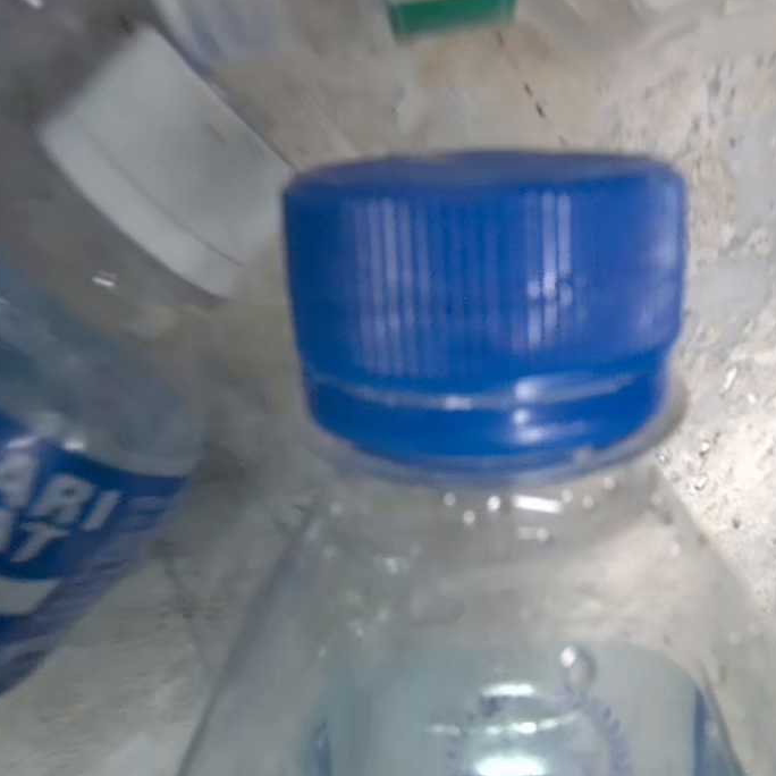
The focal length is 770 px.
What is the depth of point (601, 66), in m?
0.146
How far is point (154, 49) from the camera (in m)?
0.099
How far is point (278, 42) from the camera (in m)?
0.107
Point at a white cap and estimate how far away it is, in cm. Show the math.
Pixel: (151, 144)
Edge pixels: (118, 226), (234, 111)
Span in pixels = √((234 − 118)² + (226 − 111)²) = 163 px
Actual span ≈ 2.0 cm
Distance = focal length × actual span / span in pixels = 770 × 2.0 / 163 = 9.4 cm
